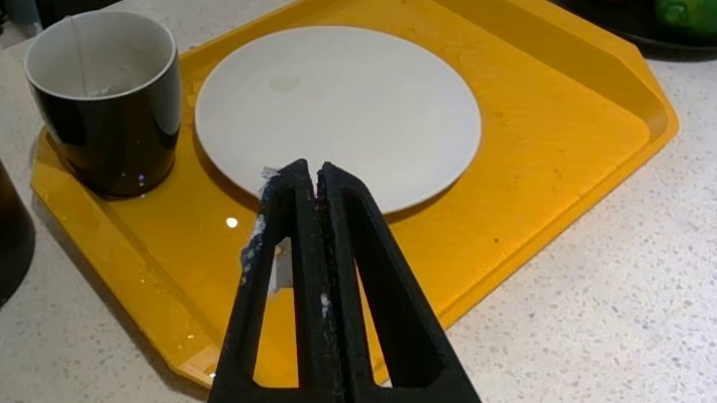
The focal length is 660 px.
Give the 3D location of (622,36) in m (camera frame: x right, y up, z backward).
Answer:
(0.213, 0.135, -0.580)

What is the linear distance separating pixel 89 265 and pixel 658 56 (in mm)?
490

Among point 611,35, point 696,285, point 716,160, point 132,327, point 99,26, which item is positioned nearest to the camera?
point 132,327

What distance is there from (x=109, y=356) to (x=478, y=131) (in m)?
0.289

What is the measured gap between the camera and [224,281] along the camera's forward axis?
39.2 centimetres

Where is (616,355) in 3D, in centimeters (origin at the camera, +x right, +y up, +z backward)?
(14.4, -8.7, -39.6)

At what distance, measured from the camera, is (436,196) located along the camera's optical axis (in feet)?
1.499

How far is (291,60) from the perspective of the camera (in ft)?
1.713

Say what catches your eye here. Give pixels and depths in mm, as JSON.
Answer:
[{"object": "mug", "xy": [106, 101], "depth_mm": 350}, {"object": "yellow tray", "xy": [555, 105], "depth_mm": 536}]

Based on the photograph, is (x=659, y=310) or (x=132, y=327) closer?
(x=132, y=327)

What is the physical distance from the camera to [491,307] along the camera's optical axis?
40.6 centimetres

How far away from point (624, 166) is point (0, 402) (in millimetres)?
425

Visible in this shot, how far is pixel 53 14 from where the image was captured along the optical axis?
1.606 m

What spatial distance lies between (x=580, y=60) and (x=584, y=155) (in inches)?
3.79

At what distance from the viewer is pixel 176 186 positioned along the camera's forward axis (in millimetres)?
437

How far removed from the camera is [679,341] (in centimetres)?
40.7

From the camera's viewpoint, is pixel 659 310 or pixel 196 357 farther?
pixel 659 310

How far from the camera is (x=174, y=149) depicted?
0.432 metres
